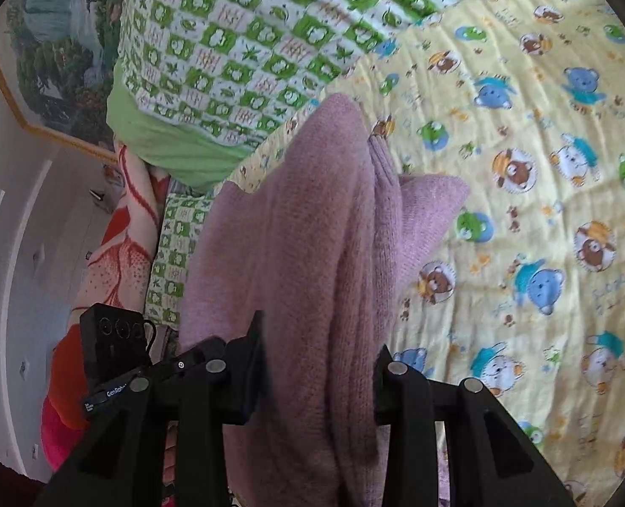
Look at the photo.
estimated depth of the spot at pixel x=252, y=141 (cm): 45
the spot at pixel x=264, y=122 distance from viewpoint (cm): 40
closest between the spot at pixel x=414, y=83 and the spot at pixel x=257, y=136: spot at pixel x=414, y=83
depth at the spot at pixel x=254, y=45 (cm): 24
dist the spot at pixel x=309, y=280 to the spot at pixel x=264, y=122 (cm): 39
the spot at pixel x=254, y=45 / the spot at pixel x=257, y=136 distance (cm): 20
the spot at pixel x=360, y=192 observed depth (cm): 10
